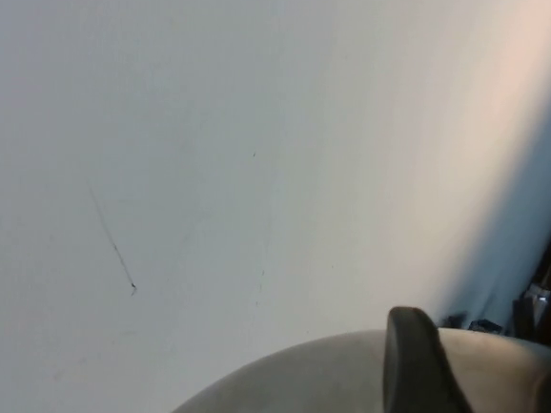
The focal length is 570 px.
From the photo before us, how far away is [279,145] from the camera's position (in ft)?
1.655

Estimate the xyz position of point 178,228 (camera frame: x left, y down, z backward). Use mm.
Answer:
(78, 18, -465)

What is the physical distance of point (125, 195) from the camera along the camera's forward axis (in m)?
0.412

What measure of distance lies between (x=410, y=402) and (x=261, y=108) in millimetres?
407

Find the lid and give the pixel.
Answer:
(295, 390)

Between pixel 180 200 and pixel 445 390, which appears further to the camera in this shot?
pixel 180 200

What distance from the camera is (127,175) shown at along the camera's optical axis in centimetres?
40.6

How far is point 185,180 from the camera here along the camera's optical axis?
44.8 cm

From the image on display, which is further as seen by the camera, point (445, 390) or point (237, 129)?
point (237, 129)

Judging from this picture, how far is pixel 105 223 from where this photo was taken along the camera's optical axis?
0.410m

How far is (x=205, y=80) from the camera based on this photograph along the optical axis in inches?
16.48

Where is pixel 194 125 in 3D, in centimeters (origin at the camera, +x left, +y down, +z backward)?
(6.0, -6.0, -43.0)

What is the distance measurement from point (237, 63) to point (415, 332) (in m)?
0.361

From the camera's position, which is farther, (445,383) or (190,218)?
(190,218)

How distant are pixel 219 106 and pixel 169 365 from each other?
245 mm

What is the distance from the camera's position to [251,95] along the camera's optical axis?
1.497 ft

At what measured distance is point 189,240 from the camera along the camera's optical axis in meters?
0.480

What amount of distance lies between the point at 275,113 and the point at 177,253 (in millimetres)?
142
